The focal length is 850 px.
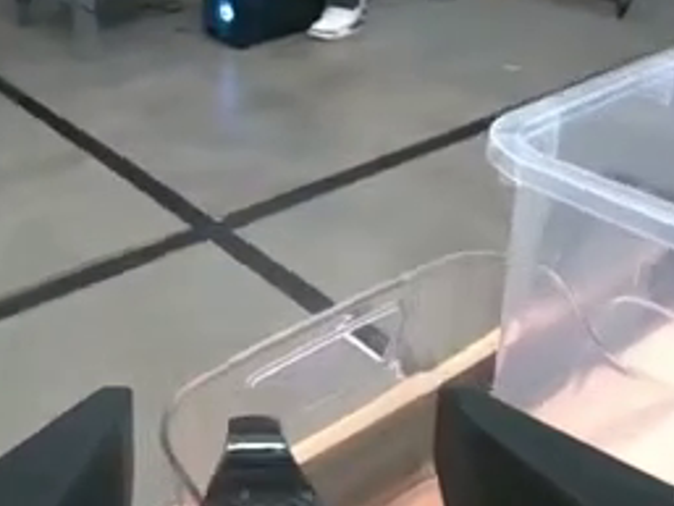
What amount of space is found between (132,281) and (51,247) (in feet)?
0.87

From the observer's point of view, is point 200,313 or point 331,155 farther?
point 331,155

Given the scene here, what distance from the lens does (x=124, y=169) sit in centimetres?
243.8

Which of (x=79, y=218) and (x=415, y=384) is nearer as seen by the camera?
(x=415, y=384)

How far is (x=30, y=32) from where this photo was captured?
3408 mm

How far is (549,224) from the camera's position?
12.71 inches

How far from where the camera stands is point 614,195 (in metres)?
0.29

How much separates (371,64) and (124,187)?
1246 mm

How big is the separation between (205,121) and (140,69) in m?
0.55

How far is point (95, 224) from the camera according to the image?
216.6 centimetres

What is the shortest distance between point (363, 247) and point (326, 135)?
0.66 m

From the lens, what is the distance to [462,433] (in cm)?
9.9

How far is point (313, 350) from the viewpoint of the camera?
0.29m

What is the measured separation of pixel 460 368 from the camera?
383 mm

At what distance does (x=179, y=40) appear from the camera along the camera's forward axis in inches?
132.95

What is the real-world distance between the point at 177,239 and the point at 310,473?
6.011 feet

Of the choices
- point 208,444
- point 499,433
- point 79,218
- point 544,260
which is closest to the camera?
point 499,433

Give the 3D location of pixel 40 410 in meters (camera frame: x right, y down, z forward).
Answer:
(-0.573, 0.304, 1.572)

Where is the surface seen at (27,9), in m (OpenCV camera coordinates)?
(-1.314, -1.038, 3.487)

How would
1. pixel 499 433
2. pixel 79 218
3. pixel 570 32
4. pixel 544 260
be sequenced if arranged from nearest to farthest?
pixel 499 433, pixel 544 260, pixel 79 218, pixel 570 32

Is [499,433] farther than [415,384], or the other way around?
[415,384]

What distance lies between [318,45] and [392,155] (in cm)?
97.6

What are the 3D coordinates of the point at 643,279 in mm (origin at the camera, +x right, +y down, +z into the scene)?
(101, 9, 300)
